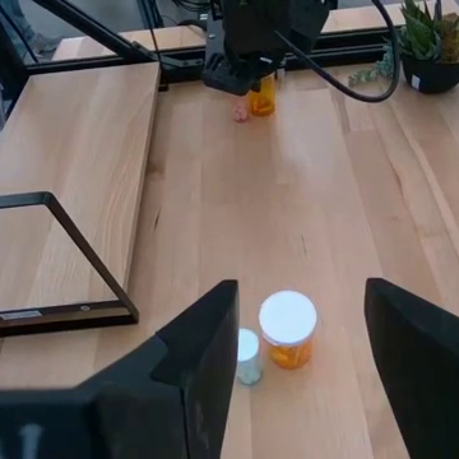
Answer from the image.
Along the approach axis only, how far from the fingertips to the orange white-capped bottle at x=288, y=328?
0.174 m
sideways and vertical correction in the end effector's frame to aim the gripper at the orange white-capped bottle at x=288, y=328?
right: 0.004 m; down: 0.129 m
